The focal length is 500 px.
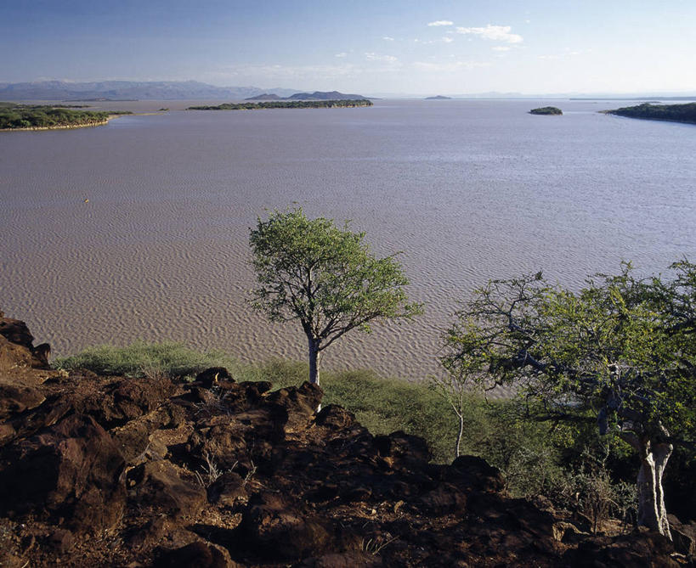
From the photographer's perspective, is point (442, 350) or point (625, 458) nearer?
point (625, 458)

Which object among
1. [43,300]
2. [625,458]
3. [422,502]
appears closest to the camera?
[422,502]

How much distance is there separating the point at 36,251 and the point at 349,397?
28.4 meters

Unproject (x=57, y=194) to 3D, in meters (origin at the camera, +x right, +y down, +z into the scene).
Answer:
(-30.25, -9.29, 51.91)

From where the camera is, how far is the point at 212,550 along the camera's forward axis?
6410mm

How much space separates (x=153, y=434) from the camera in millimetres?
11062

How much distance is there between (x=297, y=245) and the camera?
55.0ft

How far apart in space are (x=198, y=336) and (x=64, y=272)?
13776 millimetres

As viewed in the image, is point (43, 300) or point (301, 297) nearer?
point (301, 297)

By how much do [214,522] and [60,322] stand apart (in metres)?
21.0

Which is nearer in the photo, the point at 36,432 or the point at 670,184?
the point at 36,432

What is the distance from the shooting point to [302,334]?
81.7 feet

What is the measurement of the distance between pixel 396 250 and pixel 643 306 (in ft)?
80.7

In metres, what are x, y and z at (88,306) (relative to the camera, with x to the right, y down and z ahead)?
(-13.94, 1.23, 26.83)

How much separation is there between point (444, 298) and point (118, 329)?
17059 mm

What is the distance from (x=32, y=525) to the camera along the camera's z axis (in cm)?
712

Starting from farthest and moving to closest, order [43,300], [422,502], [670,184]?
[670,184] → [43,300] → [422,502]

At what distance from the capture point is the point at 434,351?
2289 cm

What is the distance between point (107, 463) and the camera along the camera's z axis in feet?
26.2

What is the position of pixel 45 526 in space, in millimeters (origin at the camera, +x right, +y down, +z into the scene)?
(-4315, 3466, 7113)

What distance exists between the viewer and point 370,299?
1623 centimetres

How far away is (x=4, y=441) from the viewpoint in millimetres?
9555

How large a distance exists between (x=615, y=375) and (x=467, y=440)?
25.7 ft
